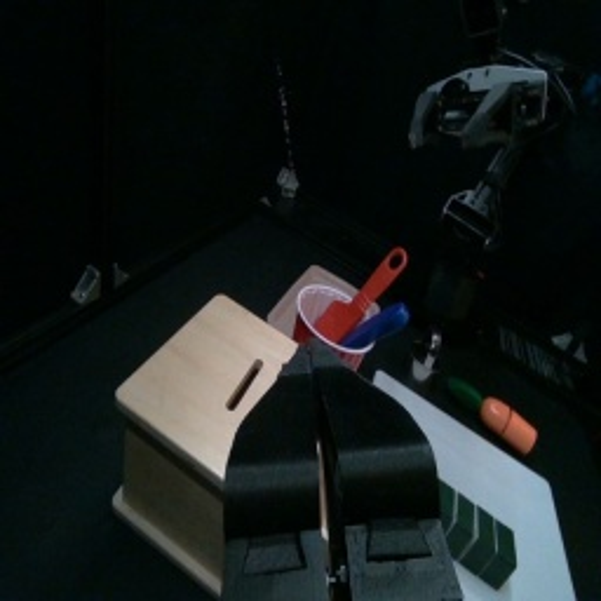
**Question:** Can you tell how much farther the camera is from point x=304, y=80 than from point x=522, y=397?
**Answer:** about 0.194 meters

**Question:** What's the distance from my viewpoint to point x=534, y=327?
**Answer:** about 0.680 meters

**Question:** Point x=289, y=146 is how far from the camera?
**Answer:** about 0.751 meters

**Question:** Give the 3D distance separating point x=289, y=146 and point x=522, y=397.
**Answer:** about 0.542 meters

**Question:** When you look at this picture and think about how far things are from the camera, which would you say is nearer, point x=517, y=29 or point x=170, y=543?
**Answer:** point x=170, y=543

